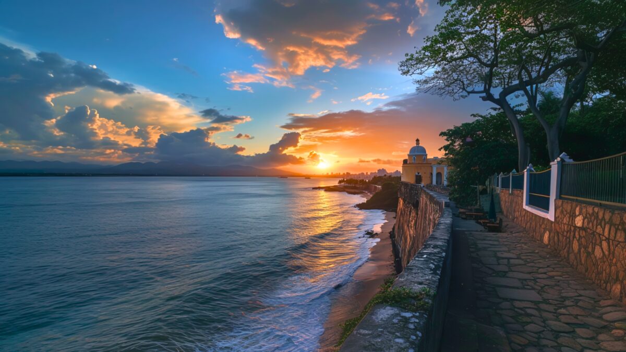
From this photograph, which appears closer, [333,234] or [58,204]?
[333,234]

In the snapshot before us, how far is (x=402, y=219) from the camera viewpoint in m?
23.6

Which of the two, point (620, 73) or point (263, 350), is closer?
point (263, 350)

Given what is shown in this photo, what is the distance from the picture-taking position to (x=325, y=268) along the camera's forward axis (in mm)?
16797

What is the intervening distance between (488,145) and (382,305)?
831 inches

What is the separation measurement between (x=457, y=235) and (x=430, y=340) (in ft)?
24.0

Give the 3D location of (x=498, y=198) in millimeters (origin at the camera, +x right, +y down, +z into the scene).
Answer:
(9801, 1182, 15430)

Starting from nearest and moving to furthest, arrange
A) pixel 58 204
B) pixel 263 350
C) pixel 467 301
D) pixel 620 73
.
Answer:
1. pixel 467 301
2. pixel 263 350
3. pixel 620 73
4. pixel 58 204

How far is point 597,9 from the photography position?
41.7 feet

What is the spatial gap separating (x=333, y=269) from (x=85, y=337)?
10925mm

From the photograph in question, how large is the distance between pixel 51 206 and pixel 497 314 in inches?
2594

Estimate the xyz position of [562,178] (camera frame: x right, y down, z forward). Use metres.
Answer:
(5.99, 0.06, 7.03)

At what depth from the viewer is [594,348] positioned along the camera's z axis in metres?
3.35

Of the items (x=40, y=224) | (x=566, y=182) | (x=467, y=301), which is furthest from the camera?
(x=40, y=224)

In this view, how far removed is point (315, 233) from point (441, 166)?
3167 cm

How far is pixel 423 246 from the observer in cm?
537

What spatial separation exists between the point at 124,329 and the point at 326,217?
3158 cm

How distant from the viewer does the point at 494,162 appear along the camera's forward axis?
19516 millimetres

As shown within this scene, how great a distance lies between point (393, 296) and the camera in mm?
2949

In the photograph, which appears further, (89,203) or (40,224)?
(89,203)

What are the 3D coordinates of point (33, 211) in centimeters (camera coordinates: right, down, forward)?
(-4150, 527, 4350)

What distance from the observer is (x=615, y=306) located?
4.20m

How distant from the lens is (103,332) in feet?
33.4
